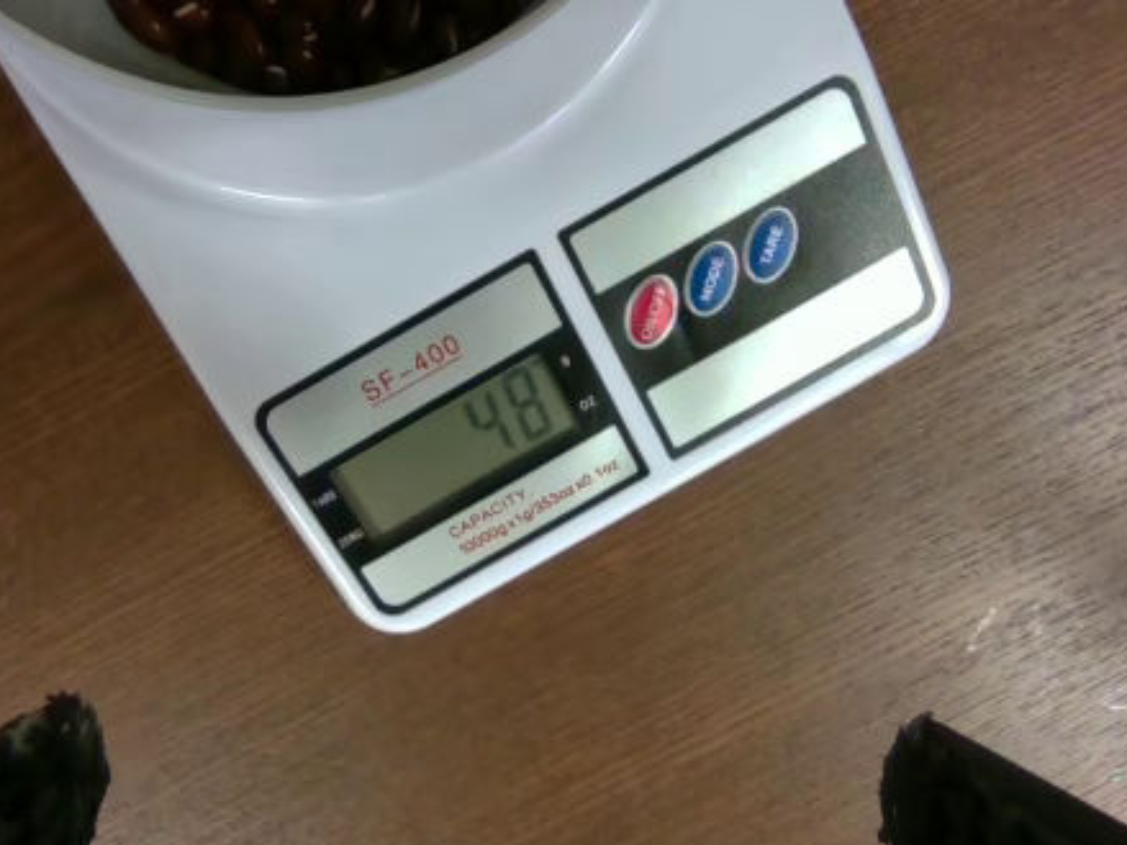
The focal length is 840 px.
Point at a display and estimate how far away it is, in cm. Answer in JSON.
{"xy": [504, 419], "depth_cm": 18.0}
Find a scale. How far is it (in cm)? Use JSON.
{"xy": [517, 270], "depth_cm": 17.2}
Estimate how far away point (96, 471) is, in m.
0.196
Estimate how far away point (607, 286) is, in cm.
17.5
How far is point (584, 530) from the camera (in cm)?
18.9
